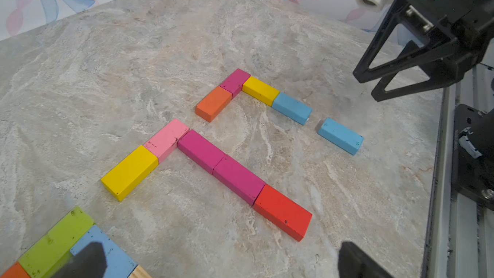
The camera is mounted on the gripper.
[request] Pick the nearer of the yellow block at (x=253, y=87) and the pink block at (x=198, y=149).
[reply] The pink block is closer.
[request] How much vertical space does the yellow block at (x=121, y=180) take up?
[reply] It stands 1.5cm high.
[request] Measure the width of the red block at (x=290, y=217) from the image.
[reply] roughly 3.2cm
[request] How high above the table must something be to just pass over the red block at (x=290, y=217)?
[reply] It reaches 1.6cm.
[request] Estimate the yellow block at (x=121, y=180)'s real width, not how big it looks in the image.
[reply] Around 3.4cm, I'd say.
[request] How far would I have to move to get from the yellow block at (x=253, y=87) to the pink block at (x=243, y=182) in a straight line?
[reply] ~16.9cm
